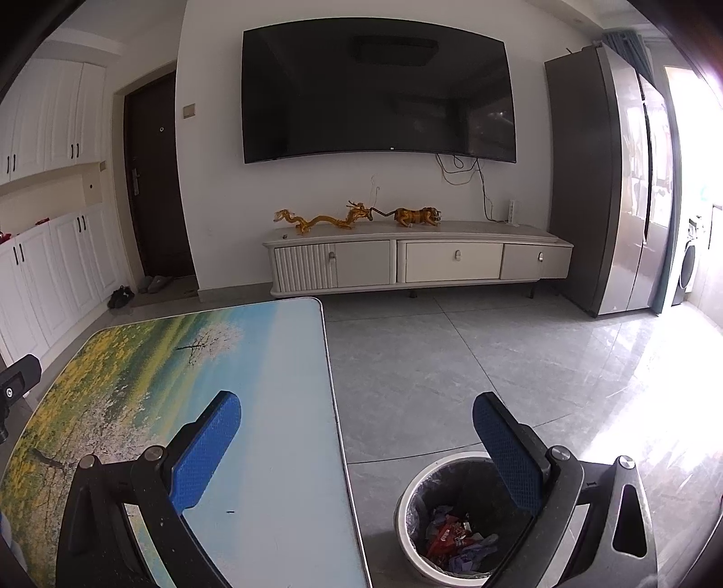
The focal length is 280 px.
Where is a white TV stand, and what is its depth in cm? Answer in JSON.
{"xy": [380, 253], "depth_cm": 131.2}
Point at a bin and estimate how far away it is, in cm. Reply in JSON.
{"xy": [440, 482], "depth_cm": 41.7}
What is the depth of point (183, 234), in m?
1.972
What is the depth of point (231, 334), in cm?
42.9
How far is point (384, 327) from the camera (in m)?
1.298
